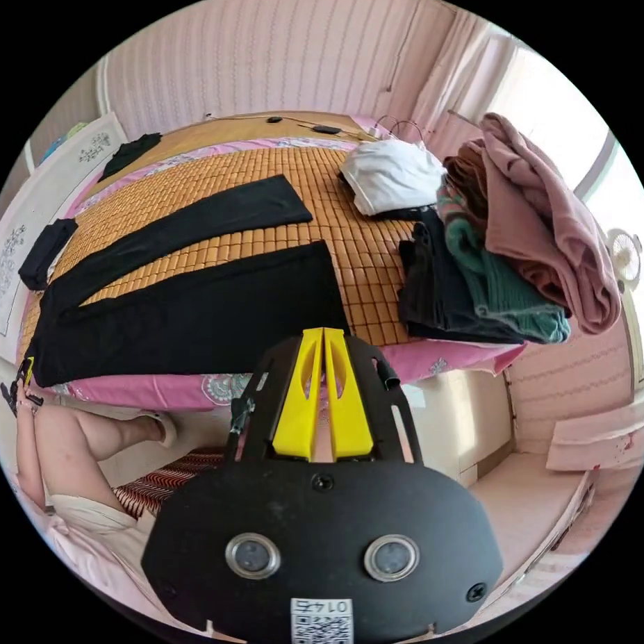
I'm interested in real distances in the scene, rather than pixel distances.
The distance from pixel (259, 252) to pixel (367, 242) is 28.6 cm.
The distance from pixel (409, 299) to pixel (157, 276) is 62.5 cm.
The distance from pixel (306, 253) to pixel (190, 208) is 45.5 cm.
